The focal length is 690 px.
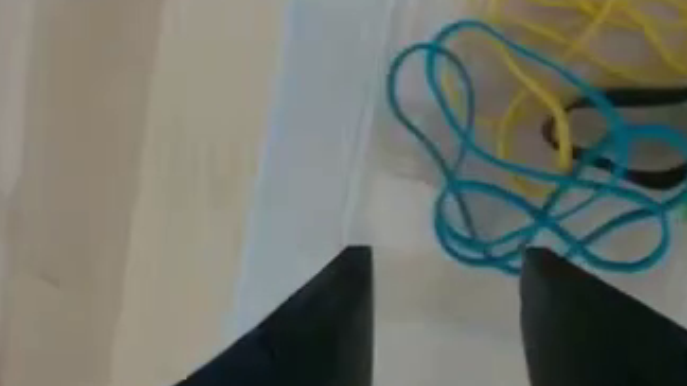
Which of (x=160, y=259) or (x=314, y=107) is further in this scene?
(x=160, y=259)

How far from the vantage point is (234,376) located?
0.066m

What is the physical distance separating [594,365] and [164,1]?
20.5 cm

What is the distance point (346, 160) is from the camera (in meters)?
0.234

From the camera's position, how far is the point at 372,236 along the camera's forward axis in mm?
237

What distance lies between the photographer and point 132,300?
26.3 cm

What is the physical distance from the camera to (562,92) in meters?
0.209

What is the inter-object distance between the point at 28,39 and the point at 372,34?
0.420ft

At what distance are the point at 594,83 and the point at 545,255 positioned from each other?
0.399 ft

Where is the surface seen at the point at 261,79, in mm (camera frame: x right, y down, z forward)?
(-28, -39, 236)

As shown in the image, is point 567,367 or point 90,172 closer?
point 567,367

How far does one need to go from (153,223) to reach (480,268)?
0.390ft

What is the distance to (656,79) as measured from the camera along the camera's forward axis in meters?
0.201

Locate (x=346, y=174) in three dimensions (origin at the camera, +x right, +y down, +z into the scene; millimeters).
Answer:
(1, -6, 235)

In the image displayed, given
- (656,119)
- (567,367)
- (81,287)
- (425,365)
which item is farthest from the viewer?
(81,287)

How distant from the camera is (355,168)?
23.3cm

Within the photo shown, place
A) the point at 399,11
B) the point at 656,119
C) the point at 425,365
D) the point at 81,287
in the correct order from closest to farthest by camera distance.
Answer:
the point at 656,119, the point at 399,11, the point at 425,365, the point at 81,287

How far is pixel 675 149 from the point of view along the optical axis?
20.1 centimetres

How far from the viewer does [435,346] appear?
0.241 metres

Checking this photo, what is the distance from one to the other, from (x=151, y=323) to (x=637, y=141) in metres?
0.183

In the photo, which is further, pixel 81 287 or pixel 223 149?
pixel 81 287

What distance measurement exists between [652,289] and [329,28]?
136 mm

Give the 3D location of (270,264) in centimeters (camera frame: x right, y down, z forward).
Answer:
(-2.6, 2.5, 24.8)
